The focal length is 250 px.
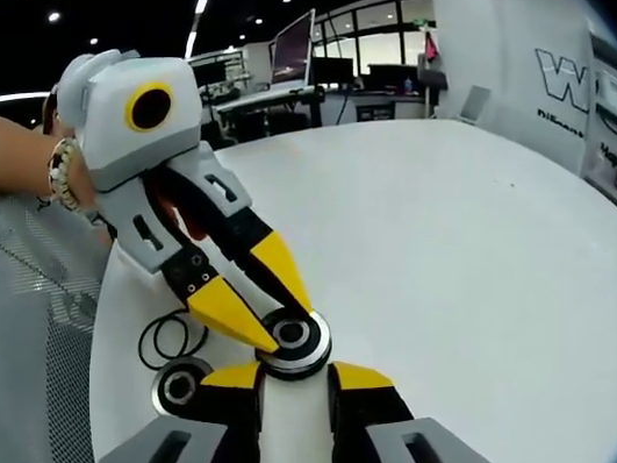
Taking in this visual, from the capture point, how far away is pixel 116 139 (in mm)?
80

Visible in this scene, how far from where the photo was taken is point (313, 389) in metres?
0.11

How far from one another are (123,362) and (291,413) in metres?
0.12

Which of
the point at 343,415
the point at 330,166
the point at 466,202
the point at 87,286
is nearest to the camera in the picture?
the point at 343,415

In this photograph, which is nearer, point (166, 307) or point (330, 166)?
point (166, 307)

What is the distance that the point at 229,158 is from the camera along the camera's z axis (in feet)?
1.50

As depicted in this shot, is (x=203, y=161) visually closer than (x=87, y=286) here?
Yes

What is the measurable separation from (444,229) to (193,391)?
9.78 inches

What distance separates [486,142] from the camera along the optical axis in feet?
1.86

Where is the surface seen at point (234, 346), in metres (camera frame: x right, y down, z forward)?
(-0.046, 0.072, 0.137)

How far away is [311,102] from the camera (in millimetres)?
691

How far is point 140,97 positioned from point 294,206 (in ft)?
0.68

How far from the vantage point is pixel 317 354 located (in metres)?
0.11

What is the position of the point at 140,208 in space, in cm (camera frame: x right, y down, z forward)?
(-8.8, -1.3, 10.6)

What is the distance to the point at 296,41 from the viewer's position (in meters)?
0.54

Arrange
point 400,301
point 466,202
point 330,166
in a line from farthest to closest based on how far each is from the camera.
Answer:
point 330,166 > point 466,202 > point 400,301

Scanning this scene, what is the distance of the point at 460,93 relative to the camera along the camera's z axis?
1561 mm

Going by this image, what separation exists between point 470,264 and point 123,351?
288mm

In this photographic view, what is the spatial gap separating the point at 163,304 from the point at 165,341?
0.04 metres

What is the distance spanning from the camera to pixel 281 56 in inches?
26.00

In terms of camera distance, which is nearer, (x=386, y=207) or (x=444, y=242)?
(x=444, y=242)

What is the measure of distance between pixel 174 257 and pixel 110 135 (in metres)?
0.07

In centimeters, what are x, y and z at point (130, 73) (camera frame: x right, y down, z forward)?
(-7.8, -7.3, 7.1)
